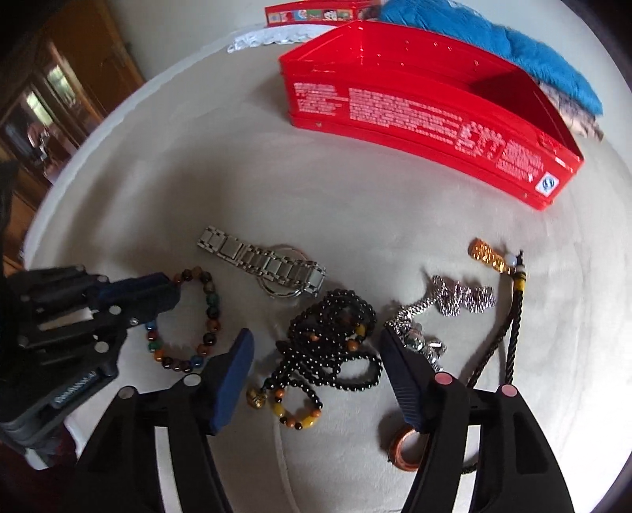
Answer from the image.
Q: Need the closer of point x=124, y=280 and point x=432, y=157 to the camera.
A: point x=124, y=280
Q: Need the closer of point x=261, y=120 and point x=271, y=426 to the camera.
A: point x=271, y=426
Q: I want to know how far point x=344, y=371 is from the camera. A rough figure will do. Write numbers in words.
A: one hundred fifteen millimetres
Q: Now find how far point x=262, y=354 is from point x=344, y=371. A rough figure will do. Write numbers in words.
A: forty-four millimetres
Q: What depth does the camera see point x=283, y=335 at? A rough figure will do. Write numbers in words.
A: one hundred twenty-five millimetres
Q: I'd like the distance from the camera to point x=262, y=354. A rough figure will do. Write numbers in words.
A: one hundred twenty-two millimetres
